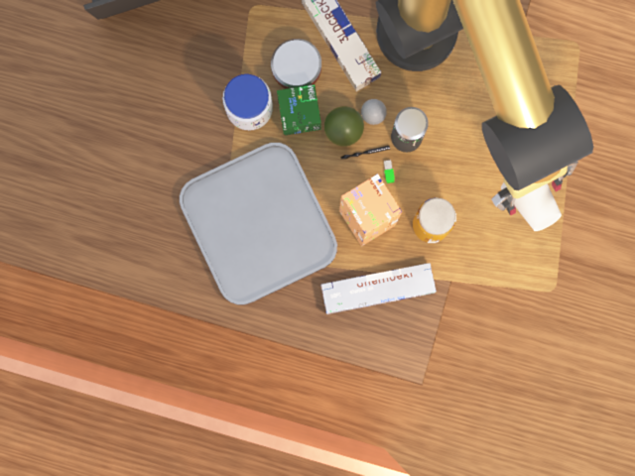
### What depth would a depth sensor at the camera report for the box at (299, 109)?
Roughly 228 centimeters.

### Tell me if the can at (409, 129) is nearer to the camera than 90 centimeters. Answer yes or no.
No.

### So how far is the box at (299, 109) from the surface at (104, 156)?
Roughly 34 centimeters.

### Checking: how far is the surface at (394, 370) from my camera right now?
Roughly 231 centimeters.

### So how far away from us is the surface at (391, 339) in this picture?
Roughly 231 centimeters.

### 370 centimeters — is the surface at (104, 156) closer than that to the camera? Answer yes or no.
Yes.

